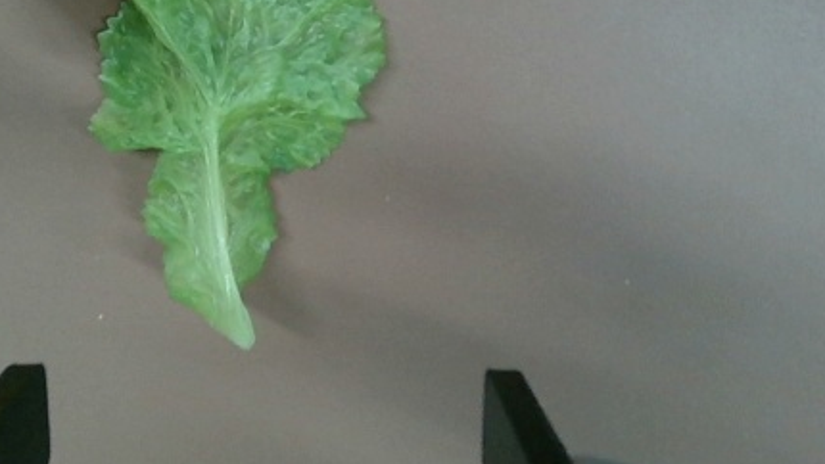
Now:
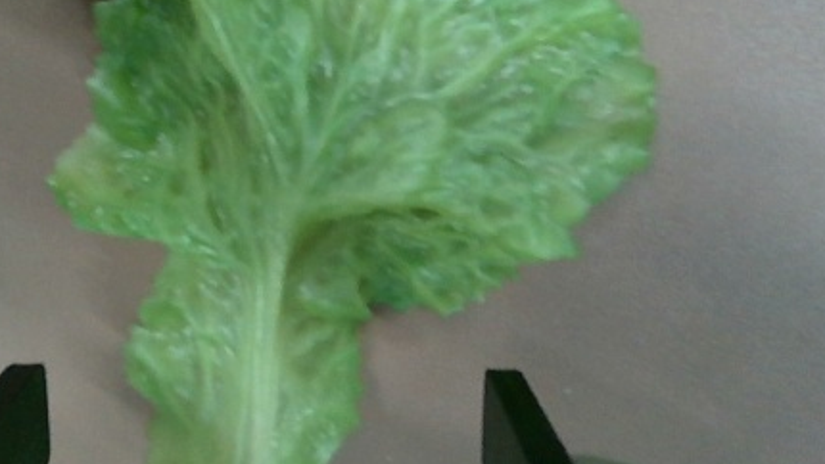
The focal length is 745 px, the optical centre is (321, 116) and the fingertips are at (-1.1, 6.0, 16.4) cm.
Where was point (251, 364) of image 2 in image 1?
[209, 196]
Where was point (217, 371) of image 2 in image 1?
[193, 208]
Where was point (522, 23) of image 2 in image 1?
[311, 5]
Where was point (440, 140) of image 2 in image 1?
[280, 66]
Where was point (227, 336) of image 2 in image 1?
[195, 188]
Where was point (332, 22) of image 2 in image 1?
[220, 20]
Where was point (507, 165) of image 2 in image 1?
[317, 74]
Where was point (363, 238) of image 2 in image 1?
[259, 133]
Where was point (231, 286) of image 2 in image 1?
[193, 165]
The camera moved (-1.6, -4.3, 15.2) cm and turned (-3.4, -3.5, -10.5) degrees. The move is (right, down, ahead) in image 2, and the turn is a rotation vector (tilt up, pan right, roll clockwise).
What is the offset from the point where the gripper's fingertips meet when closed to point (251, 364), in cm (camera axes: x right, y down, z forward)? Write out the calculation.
Same point in image 1: (209, 196)
Lens distortion: small
Corrected for the turn = (209, 196) rotated by (3.4, 3.5, 10.5) degrees = (247, 134)
Parallax in y = 134 - 364 = -230 px
Pixels from centre = 134 - 116 = 18 px
Depth = (focal length * move down - pixels from centre * move ahead) / parallax = (745 * (-4.3) - 18 * 15.2) / (-230) = (-3203.5 - 273.6) / (-230) = -3477.1 / (-230) = 15.1 cm
Right of the camera = (x - centre x) * depth / focal length = (251 - 321) * 15.1 / 745 = -1.4 cm
Down from the camera = (y - centre y) * depth / focal length = (364 - 116) * 15.1 / 745 = 5.0 cm
Offset = (right, down, depth) - fingertips = (-1.4, 5.0, 15.1) - (-1.1, 6.0, 16.4) = (-0.3, -1.0, -1.3) cm
Would the fingertips close on that exact spot? maybe
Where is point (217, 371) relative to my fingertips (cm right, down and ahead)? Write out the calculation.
Same point in image 1: (193, 208)
Lens distortion: small
Corrected for the turn = (193, 208) rotated by (3.4, 3.5, 10.5) degrees = (229, 143)
Parallax in y = 143 - 371 = -228 px
Pixels from centre = 143 - 116 = 27 px
Depth = (focal length * move down - pixels from centre * move ahead) / parallax = (745 * (-4.3) - 27 * 15.2) / (-228) = (-3203.5 - 410.4) / (-228) = -3613.9 / (-228) = 15.9 cm
Right of the camera = (x - centre x) * depth / focal length = (217 - 321) * 15.9 / 745 = -2.2 cm
Down from the camera = (y - centre y) * depth / focal length = (371 - 116) * 15.9 / 745 = 5.4 cm
Offset = (right, down, depth) - fingertips = (-2.2, 5.4, 15.9) - (-1.1, 6.0, 16.4) = (-1.1, -0.6, -0.5) cm
Would the fingertips close on that exact spot? yes
